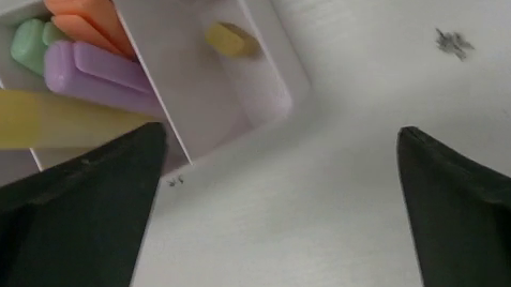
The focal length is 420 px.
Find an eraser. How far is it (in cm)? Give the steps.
Position in the image: (231, 40)
Edges: (207, 29), (258, 54)
Size in pixels = √((258 - 207)² + (54 - 29)²) = 57 px
Actual size ≈ 3.4 cm
Distance = focal length · actual size / size in pixels = 420 · 3.4 / 57 = 25.1 cm
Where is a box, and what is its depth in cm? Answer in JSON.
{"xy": [273, 42], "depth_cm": 21.0}
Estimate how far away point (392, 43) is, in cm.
24.6
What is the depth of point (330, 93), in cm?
25.6
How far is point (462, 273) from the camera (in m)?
0.09
